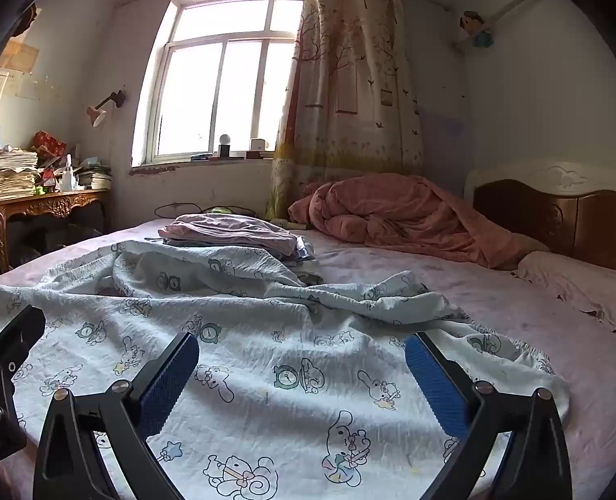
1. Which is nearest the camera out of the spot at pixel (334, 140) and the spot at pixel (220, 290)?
The spot at pixel (220, 290)
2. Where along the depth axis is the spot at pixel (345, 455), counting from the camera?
12.6 centimeters
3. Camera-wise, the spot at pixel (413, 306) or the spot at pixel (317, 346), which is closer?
The spot at pixel (317, 346)
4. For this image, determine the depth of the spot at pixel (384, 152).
126.9 centimeters
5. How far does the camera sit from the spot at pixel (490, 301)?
42.4 centimeters
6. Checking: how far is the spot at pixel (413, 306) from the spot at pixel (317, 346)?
15.0 centimeters
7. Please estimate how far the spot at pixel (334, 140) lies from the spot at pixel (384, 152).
28.4 centimeters
